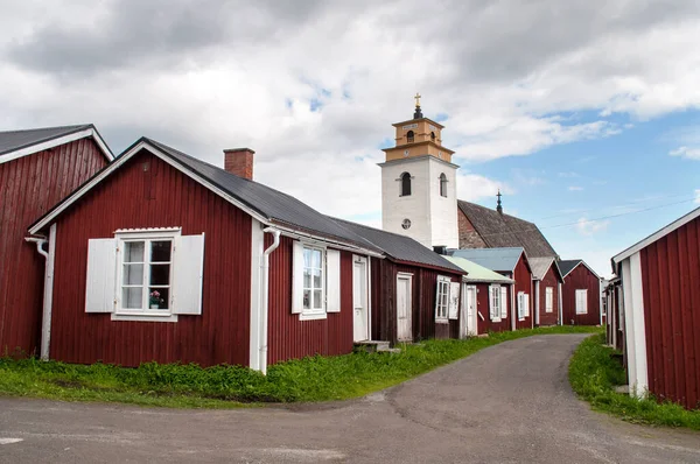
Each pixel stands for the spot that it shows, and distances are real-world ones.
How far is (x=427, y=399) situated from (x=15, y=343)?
8.80 meters

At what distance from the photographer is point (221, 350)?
11.6 metres

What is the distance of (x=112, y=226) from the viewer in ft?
42.3

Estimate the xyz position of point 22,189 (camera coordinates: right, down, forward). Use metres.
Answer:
(-7.17, -0.93, 13.66)

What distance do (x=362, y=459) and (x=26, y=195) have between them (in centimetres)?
1061

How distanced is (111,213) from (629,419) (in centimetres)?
1035

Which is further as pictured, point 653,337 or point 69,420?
point 653,337

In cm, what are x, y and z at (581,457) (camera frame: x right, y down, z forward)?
(265, 258, 713)

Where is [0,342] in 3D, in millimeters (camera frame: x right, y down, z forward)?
(-7327, 2312, 13078)

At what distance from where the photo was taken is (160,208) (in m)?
12.6

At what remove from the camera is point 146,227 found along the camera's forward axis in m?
12.6

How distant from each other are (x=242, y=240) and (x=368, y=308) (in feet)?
20.8

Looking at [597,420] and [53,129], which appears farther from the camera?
[53,129]

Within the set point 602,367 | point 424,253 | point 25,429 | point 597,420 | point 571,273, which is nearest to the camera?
point 25,429

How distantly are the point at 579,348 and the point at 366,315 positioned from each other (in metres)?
8.01

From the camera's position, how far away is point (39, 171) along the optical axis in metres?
14.1

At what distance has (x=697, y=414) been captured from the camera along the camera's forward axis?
9.27 metres

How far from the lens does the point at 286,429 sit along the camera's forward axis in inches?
320

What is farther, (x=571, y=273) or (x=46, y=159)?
(x=571, y=273)

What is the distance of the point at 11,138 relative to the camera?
607 inches

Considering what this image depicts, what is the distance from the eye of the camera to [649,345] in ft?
34.1

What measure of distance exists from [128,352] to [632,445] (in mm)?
9141

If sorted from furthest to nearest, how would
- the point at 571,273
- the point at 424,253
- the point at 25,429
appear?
the point at 571,273 > the point at 424,253 > the point at 25,429
